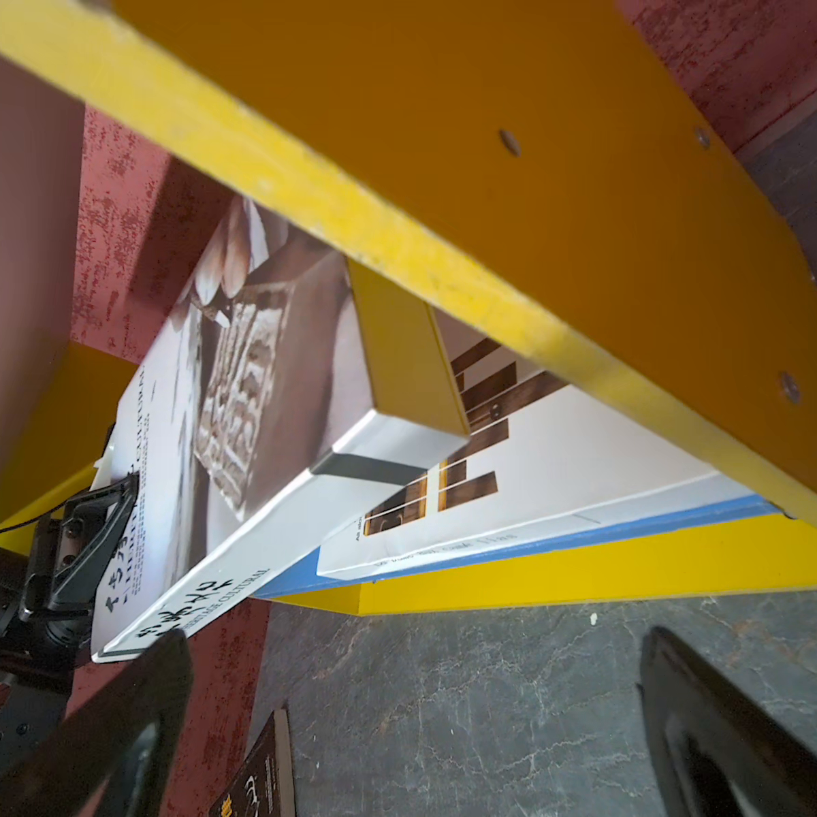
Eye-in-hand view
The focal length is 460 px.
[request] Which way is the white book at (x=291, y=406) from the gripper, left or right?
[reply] Left.
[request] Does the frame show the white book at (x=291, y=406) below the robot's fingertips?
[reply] No.
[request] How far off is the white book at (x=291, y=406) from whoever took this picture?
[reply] 146 mm.
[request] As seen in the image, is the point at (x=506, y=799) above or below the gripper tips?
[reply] Below.
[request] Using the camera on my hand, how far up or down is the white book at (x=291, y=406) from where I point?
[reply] Up 21 mm.
